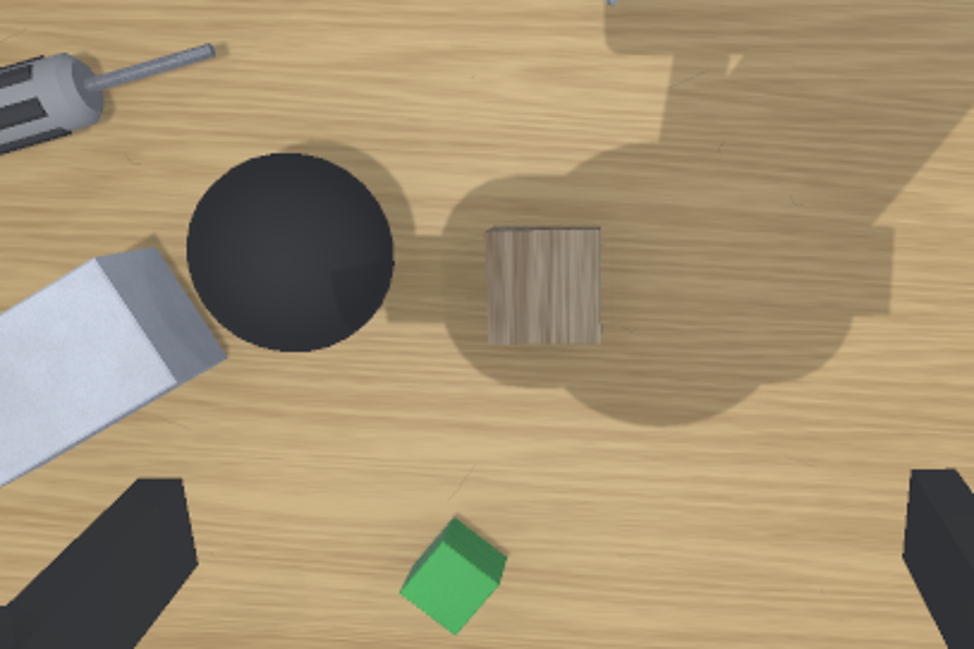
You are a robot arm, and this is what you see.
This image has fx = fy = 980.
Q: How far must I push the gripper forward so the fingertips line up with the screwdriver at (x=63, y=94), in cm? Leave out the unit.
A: 15.8
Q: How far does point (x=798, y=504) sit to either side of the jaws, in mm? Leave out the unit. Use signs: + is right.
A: 70
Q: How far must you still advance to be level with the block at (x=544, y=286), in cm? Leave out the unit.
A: 15.2
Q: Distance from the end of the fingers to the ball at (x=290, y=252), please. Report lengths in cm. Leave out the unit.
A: 14.0
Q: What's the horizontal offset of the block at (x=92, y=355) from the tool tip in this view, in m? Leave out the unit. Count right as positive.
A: -0.139
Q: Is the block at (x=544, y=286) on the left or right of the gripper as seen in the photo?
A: left
